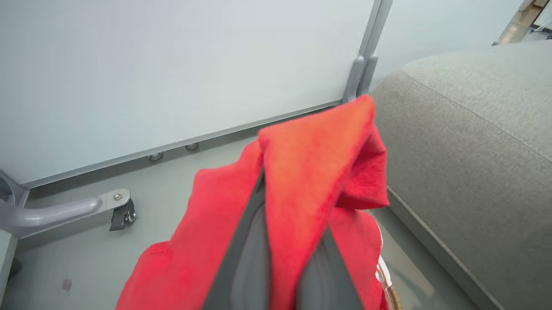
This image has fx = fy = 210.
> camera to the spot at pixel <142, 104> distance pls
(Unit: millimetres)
461 mm
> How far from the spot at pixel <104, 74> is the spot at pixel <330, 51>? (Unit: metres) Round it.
0.55 m
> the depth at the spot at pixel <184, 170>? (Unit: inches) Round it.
24 in
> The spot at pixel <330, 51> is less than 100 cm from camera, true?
yes
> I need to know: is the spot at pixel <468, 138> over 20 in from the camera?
no
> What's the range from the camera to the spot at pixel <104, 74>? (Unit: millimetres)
390 mm
